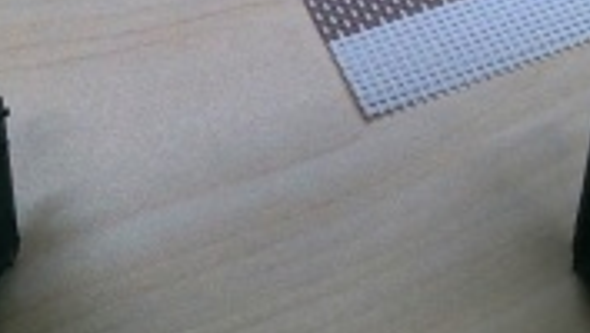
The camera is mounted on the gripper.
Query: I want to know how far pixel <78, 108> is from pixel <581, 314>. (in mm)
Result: It's about 78 mm.
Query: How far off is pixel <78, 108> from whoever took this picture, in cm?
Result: Estimated at 10.9 cm.
